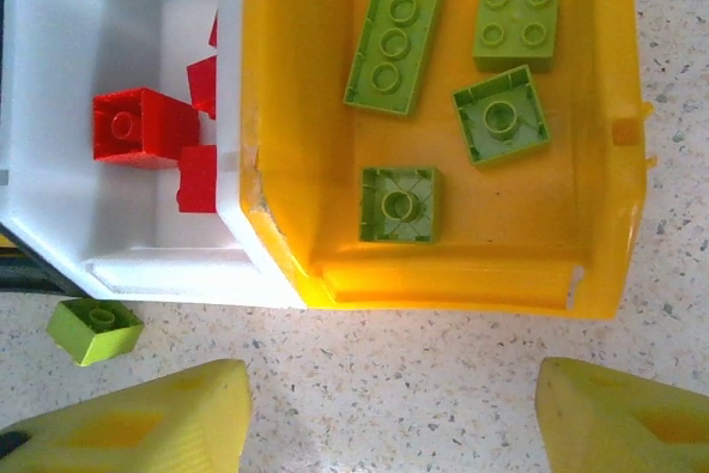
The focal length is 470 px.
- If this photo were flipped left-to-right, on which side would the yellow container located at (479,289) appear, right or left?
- Left
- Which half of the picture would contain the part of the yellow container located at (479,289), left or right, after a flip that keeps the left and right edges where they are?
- Right
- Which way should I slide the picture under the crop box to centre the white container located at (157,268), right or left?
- Right
